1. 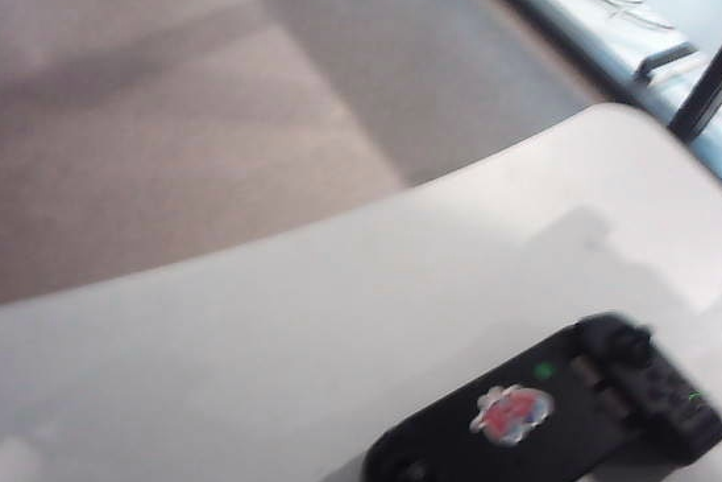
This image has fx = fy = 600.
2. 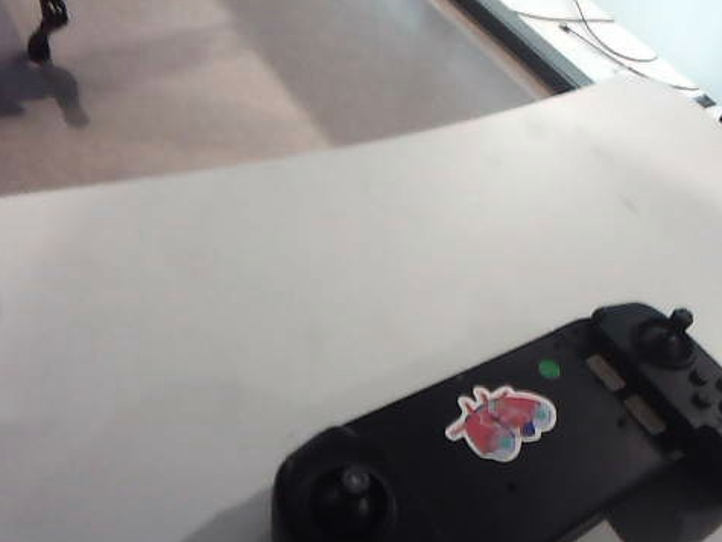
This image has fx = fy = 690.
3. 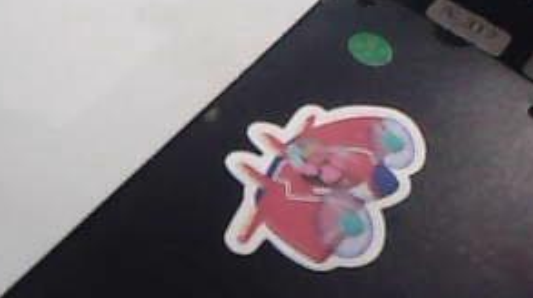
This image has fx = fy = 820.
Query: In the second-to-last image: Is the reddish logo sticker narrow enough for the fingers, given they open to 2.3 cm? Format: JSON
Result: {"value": false}
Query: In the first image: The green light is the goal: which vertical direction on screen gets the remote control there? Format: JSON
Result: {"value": "up"}
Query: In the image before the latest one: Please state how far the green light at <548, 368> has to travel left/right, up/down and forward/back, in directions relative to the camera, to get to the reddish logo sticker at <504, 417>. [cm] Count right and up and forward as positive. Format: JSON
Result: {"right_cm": -2.3, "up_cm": -1.9, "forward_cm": -2.6}
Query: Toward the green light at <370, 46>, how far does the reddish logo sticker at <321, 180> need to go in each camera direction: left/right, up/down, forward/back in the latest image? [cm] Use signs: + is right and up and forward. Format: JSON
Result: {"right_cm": 1.5, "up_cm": 2.9, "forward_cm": 2.6}
